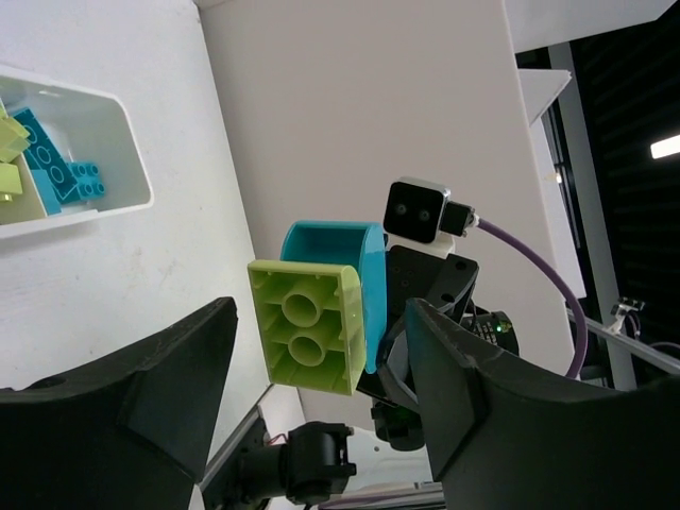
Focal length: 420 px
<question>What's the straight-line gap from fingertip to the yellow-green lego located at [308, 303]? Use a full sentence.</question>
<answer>The gap from the gripper tips to the yellow-green lego located at [308, 303] is around 11 millimeters.</answer>
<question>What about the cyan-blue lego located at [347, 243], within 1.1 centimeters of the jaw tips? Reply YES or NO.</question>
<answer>NO</answer>
